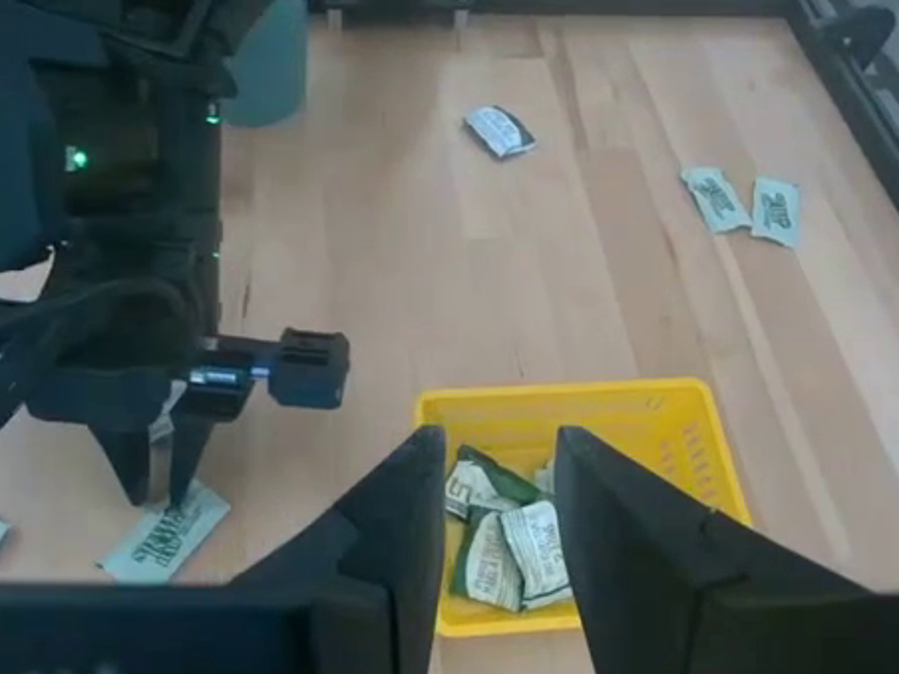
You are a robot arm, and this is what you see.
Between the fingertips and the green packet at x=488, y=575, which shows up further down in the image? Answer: In the image, the green packet at x=488, y=575 appears further down.
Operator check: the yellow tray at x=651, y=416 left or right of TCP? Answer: To reach the yellow tray at x=651, y=416, the hand has to go right.
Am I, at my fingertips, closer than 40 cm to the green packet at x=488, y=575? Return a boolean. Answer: True
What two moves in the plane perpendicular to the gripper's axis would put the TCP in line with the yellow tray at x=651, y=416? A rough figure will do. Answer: To line the gripper up with the yellow tray at x=651, y=416 in its own frame, it should move 11 cm right and 10 cm down.
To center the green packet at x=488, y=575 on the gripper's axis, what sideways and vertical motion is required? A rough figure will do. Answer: The in-plane displacement from the gripper axis to the green packet at x=488, y=575 amounts to 2 cm right and 16 cm down.
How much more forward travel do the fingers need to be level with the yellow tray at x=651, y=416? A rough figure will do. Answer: Ignoring sideways offset, the yellow tray at x=651, y=416 is ahead of the fingertips along the gripper's pointing direction by 22 cm.
